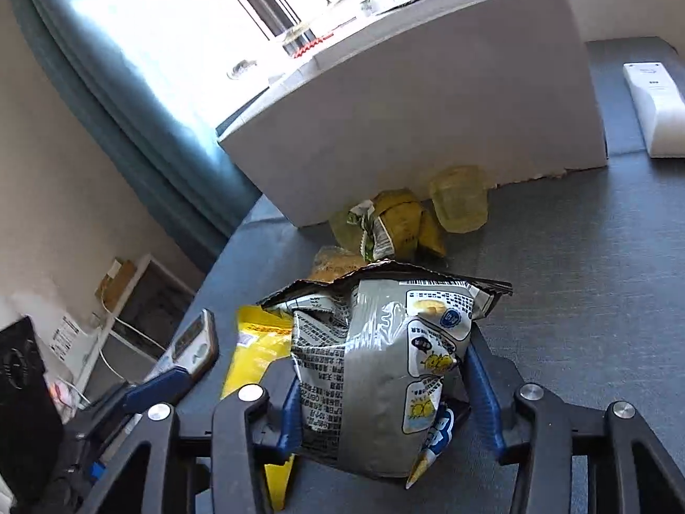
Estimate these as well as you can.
width (the yellow jelly cup at (458, 198)) = 35mm
Euclidean the silver-and-black snack bag at (378, 356)–the white box at (421, 104) = 148mm
